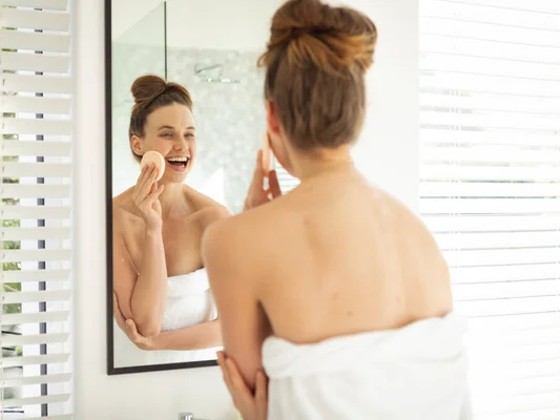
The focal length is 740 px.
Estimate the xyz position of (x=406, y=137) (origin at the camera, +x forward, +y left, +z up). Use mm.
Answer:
(2148, -365, 211)

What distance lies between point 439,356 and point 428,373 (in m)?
0.04

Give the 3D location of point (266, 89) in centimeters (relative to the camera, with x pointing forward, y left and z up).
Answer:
(118, 2, 19)

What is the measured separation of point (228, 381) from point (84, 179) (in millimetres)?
783

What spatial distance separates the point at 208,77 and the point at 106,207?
0.42 meters

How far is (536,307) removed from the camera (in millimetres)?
2441

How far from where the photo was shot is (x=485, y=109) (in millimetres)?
2285

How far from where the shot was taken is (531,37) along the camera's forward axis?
7.88 feet

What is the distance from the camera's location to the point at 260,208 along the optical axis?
1131 mm

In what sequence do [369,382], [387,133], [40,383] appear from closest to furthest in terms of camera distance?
1. [369,382]
2. [40,383]
3. [387,133]

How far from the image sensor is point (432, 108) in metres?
2.32

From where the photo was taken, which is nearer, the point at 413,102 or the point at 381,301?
the point at 381,301

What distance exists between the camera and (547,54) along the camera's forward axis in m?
2.45

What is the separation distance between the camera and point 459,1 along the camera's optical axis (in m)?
2.25

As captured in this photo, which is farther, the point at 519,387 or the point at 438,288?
the point at 519,387

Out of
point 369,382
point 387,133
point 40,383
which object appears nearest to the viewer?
point 369,382

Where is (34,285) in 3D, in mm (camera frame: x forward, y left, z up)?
(1837, 610, -186)

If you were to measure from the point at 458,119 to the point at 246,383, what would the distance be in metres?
1.35

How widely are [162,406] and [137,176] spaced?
578 millimetres

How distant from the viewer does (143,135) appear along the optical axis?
1803 millimetres

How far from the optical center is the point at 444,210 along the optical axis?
2.26 metres

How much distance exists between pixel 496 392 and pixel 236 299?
149 cm
